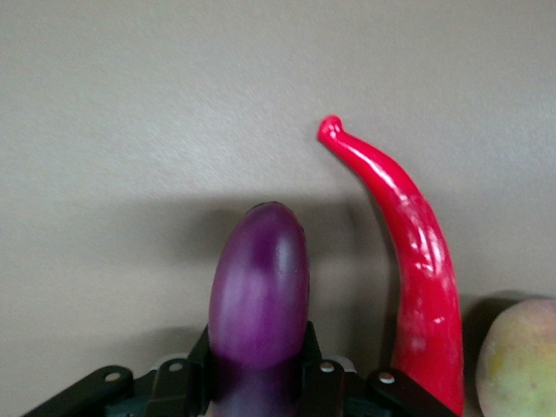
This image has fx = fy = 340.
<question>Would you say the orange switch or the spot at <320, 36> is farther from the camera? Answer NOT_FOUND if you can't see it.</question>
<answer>NOT_FOUND</answer>
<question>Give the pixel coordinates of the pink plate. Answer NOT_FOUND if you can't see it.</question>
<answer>NOT_FOUND</answer>
